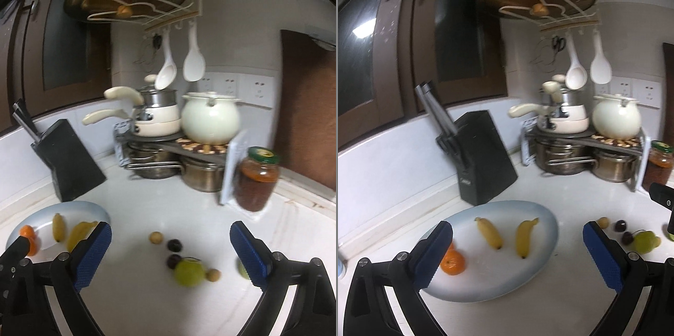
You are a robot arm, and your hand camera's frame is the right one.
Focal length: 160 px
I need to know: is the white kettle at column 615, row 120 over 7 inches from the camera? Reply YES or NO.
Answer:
YES
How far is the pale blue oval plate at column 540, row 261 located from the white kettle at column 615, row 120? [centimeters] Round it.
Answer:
about 39 centimeters
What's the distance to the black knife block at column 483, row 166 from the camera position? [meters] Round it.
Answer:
about 0.39 meters
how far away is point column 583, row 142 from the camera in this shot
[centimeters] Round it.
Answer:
about 41 centimeters
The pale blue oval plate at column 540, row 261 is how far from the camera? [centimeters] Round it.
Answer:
about 23 centimeters
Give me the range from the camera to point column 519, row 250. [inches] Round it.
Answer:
about 10 inches
